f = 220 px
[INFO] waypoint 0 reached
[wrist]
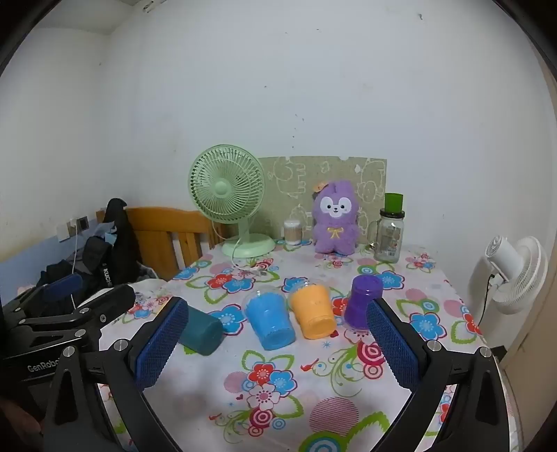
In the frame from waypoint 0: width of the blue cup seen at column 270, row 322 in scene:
0.060m
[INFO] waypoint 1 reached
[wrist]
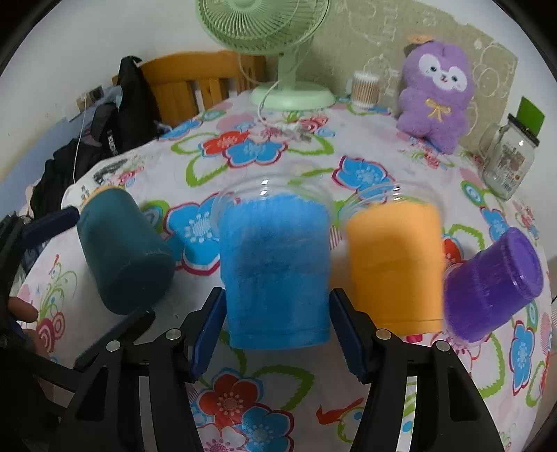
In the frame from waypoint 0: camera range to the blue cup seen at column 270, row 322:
0.290m
